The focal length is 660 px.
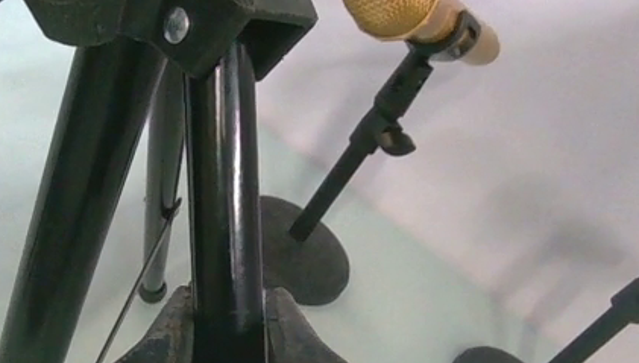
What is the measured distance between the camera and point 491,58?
20.28 inches

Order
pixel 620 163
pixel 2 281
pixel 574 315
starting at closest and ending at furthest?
pixel 2 281, pixel 620 163, pixel 574 315

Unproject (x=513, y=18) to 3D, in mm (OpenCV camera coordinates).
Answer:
(162, -137, 590)

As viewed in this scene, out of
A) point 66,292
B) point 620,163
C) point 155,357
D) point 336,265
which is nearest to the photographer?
point 155,357

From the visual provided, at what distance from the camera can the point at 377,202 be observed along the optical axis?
2.253ft

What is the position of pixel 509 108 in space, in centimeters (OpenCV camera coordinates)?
(16.7, -6.4, 61.7)

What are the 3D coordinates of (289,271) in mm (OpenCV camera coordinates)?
(-25, 69, 500)

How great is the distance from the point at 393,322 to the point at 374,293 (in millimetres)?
31

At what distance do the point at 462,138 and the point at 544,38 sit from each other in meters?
0.111

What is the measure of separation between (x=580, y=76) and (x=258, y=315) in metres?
0.542

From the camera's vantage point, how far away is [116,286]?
0.408 meters

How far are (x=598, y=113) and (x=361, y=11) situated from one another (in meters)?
0.339

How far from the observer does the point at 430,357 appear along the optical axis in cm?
53.8

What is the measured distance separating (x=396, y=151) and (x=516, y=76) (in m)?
0.206

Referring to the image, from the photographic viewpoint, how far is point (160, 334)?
0.350 feet

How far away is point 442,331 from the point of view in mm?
576

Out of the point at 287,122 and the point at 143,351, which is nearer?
the point at 143,351

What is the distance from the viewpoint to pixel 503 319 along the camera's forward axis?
2.128 feet

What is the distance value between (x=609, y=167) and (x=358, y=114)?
22.7 cm

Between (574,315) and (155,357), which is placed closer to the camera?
(155,357)

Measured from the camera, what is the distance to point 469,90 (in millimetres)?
622

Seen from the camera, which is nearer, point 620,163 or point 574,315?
point 620,163

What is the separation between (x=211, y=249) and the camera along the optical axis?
0.107m
